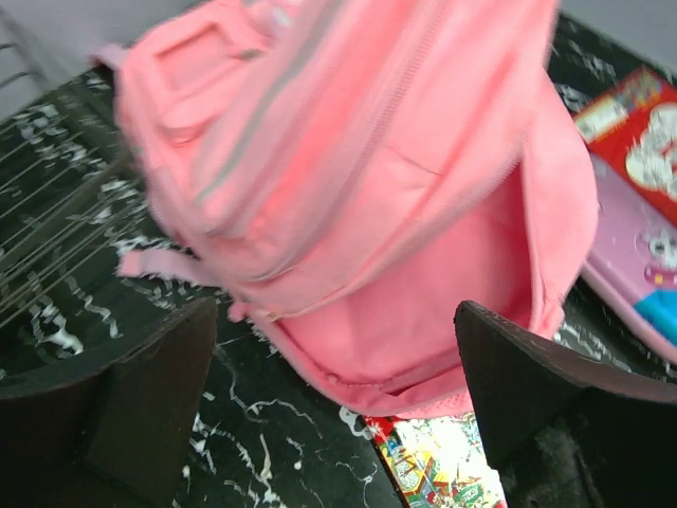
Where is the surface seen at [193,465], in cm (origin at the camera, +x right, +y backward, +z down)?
(-12.0, -33.3, 16.9)

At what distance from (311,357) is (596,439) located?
0.894ft

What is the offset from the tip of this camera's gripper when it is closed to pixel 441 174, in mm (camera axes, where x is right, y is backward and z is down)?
(52, -53, -60)

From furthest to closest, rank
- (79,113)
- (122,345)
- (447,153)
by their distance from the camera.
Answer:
(79,113) > (447,153) > (122,345)

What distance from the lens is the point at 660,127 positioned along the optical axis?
1.474 feet

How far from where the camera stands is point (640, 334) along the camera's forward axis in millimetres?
358

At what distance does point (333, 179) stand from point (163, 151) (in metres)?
0.182

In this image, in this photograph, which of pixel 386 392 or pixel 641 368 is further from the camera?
pixel 641 368

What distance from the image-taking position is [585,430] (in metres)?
0.072

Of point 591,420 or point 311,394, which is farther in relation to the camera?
point 311,394

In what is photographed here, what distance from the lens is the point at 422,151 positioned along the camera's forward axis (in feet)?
0.657

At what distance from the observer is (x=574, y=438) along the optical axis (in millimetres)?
75

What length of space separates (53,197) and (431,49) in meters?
0.418

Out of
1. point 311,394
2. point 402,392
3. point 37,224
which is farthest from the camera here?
point 37,224

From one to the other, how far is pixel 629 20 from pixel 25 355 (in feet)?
2.612

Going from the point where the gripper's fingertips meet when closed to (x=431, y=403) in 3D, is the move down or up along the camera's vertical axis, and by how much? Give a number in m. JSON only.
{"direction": "down", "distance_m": 0.081}

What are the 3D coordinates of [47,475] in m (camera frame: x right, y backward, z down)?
(-0.047, -0.066, 0.035)

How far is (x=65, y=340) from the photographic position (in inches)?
14.66

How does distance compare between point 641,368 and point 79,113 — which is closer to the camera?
point 641,368

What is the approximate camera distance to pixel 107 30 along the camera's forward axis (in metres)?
0.491

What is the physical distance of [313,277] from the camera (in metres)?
0.245

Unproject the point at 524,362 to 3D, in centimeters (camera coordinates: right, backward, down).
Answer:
(4.3, -9.5, 2.4)

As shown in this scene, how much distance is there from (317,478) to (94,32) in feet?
1.778

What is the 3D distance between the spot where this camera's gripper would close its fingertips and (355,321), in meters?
0.178

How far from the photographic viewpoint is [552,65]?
0.513m

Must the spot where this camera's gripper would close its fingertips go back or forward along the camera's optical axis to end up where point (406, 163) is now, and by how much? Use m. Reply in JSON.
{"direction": "forward", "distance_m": 0.054}

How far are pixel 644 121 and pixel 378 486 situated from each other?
1.550 feet
